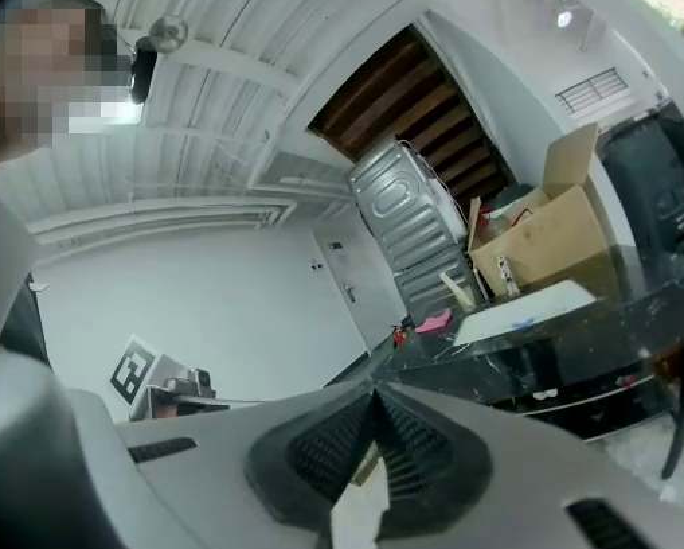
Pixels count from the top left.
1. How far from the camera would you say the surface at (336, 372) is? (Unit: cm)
233.7 centimeters
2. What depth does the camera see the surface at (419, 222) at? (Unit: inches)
45.2 inches
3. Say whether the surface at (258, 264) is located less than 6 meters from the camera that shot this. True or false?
true
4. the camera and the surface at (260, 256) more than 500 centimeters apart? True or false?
false
